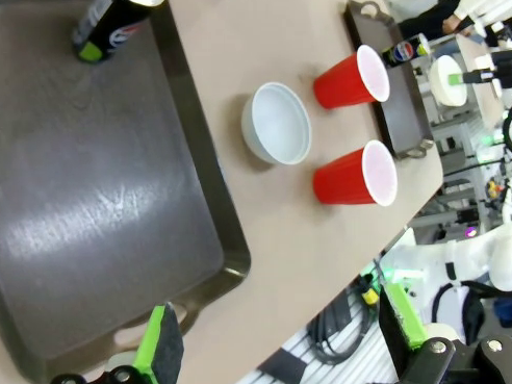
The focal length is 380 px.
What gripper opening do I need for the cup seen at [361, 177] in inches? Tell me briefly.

Looks like 3in.

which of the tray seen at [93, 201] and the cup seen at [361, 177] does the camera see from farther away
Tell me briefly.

The cup is deeper.

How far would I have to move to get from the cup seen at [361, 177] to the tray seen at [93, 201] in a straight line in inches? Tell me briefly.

It's about 14in.

